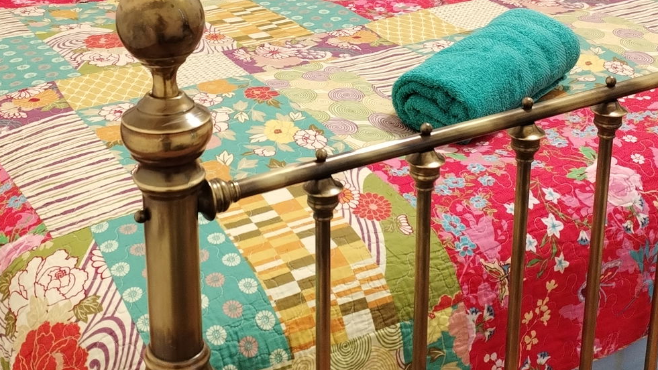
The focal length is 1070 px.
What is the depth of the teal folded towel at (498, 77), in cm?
156.1
